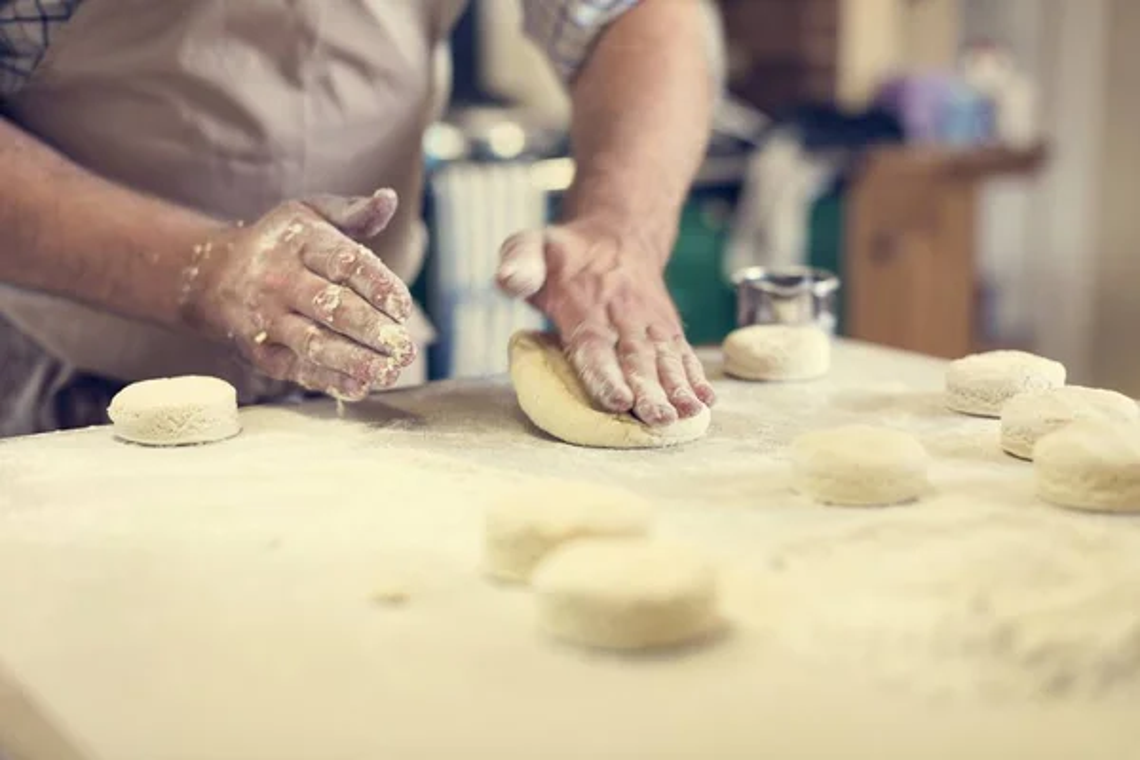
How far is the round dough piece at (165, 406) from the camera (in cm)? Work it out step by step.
Edge pixels: (107, 417), (237, 404)
Actual span: about 10.3 cm
Apparent span = sqrt((237 - 107)^2 + (417 - 404)^2) = 131 px
Focal length: about 1510 px
Distance = focal length * actual span / apparent span = 1510 * 10.3 / 131 = 118.7 cm
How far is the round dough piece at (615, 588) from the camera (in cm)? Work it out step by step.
Edge pixels: (532, 586), (717, 588)
Actual span: about 9.8 cm
Apparent span = sqrt((717 - 532)^2 + (588 - 586)^2) = 185 px
Distance = focal length * actual span / apparent span = 1510 * 9.8 / 185 = 80.0 cm
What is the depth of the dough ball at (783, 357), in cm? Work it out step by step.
Edge pixels: (721, 353), (831, 353)
Actual span: about 10.3 cm
Apparent span = 831 - 721 = 110 px
Distance = focal length * actual span / apparent span = 1510 * 10.3 / 110 = 141.4 cm
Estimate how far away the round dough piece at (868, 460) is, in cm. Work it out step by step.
Edge pixels: (793, 466), (928, 466)
Actual span: about 9.2 cm
Apparent span = 928 - 793 = 135 px
Distance = focal length * actual span / apparent span = 1510 * 9.2 / 135 = 102.9 cm
